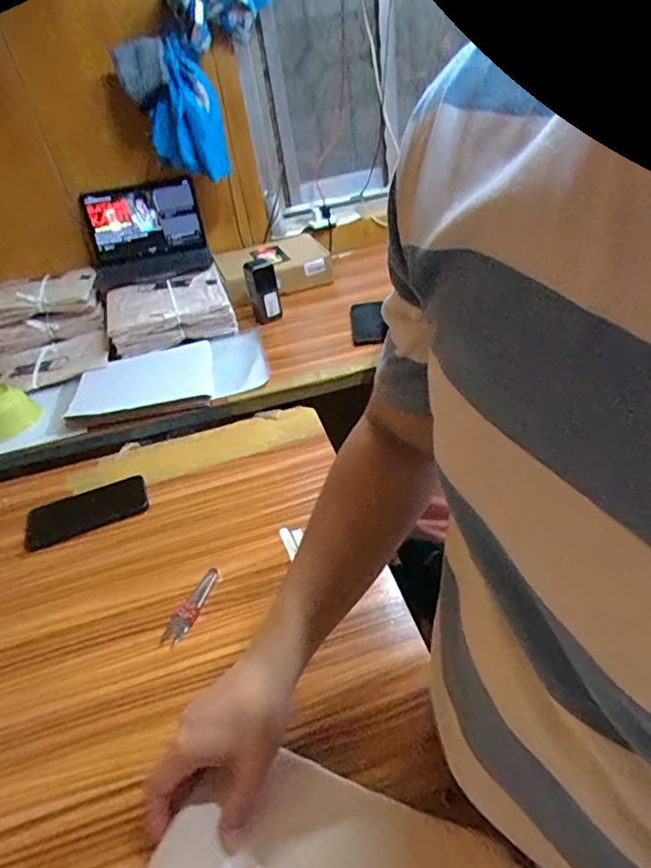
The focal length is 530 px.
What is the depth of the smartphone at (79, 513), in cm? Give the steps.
Opposite edges: (24, 536), (147, 491)
Real span across the view ≈ 18.7 cm
Span in the image = √((147 − 24)² + (536 − 491)²) = 131 px
Depth = focal length × real span ÷ span in the image = 530 × 18.7 ÷ 131 = 75.7 cm
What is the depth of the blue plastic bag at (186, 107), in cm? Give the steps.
Opposite edges: (171, 33), (194, 174)
Real span across the view ≈ 31.2 cm
Span in the image = √((194 − 171)² + (174 − 33)²) = 143 px
Depth = focal length × real span ÷ span in the image = 530 × 31.2 ÷ 143 = 115.6 cm
